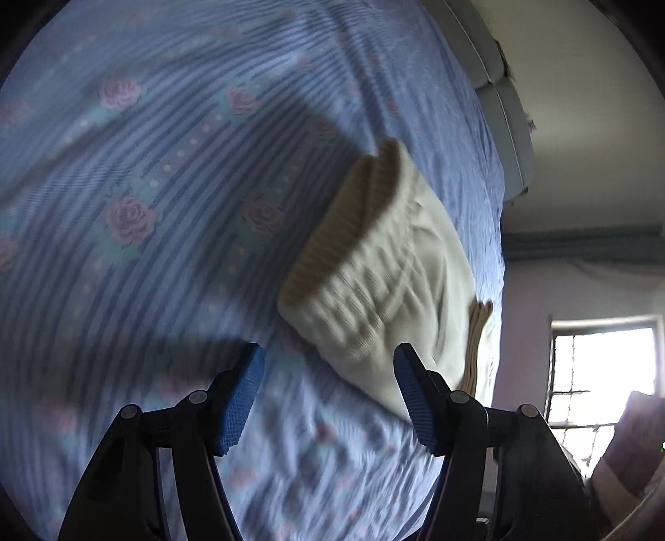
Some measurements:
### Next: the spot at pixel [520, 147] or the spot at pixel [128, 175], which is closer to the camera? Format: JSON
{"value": "spot at pixel [128, 175]"}

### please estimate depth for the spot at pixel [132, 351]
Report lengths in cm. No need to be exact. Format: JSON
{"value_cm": 7}

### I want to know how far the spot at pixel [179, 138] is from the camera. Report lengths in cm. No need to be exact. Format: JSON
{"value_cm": 9}

